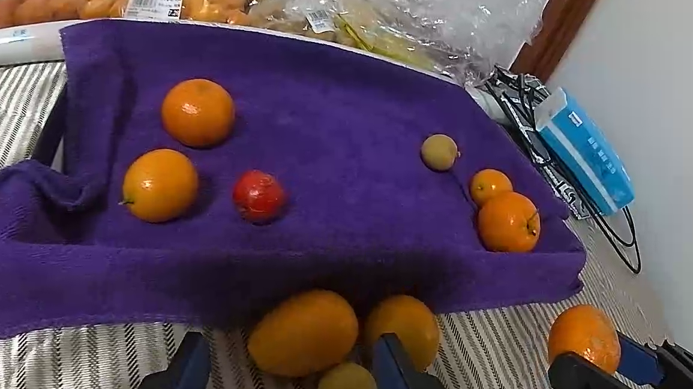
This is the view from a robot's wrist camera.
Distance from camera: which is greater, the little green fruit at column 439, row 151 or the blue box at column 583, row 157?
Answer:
the blue box
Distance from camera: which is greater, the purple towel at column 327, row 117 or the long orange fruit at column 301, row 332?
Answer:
the purple towel
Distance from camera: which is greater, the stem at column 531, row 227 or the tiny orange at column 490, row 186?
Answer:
the tiny orange
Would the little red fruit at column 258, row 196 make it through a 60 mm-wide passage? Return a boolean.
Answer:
true
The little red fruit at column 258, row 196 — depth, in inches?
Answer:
6.6 in
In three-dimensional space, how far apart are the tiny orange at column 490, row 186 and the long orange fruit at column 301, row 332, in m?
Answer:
0.184 m
